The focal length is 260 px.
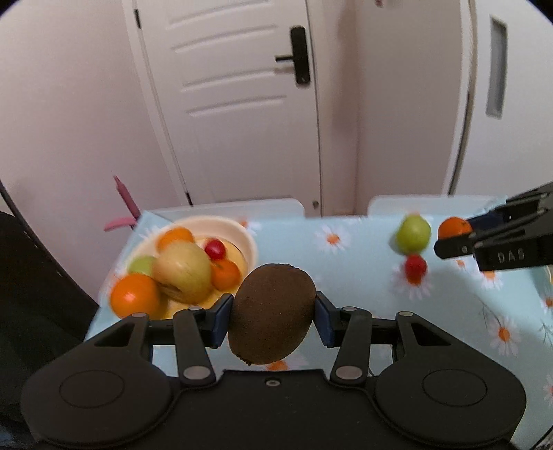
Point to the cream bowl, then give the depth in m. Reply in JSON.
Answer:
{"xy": [247, 239], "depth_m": 0.348}

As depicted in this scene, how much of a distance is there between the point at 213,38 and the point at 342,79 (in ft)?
1.971

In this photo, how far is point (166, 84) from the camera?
1.003 meters

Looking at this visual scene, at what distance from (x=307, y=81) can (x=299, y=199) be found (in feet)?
2.142

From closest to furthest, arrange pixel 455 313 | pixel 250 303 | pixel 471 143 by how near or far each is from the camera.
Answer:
pixel 250 303
pixel 455 313
pixel 471 143

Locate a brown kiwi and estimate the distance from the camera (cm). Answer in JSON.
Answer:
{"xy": [271, 313], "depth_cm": 12.3}

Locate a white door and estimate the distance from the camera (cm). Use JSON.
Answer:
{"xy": [235, 104], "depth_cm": 107.7}

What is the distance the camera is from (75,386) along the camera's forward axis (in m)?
0.043

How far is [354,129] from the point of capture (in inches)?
44.03

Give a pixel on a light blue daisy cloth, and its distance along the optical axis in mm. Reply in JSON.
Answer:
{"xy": [346, 263], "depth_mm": 337}

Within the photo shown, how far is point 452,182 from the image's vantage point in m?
0.425

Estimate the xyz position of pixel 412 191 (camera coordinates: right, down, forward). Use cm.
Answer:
(36.1, -12.4, 59.1)

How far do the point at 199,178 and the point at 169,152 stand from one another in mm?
226

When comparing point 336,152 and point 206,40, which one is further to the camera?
point 336,152

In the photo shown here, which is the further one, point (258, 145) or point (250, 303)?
point (258, 145)

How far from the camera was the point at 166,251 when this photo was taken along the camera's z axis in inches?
10.77

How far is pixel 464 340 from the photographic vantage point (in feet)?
0.731

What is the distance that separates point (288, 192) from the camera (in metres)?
1.399

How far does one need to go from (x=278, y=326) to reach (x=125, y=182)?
1.092 m

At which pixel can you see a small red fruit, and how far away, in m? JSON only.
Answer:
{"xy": [415, 268], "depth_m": 0.288}

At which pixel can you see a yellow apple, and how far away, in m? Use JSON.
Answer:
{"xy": [183, 272], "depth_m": 0.264}

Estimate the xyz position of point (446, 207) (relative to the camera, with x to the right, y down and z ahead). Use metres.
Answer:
(0.296, -0.055, 0.366)

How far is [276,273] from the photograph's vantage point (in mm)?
136
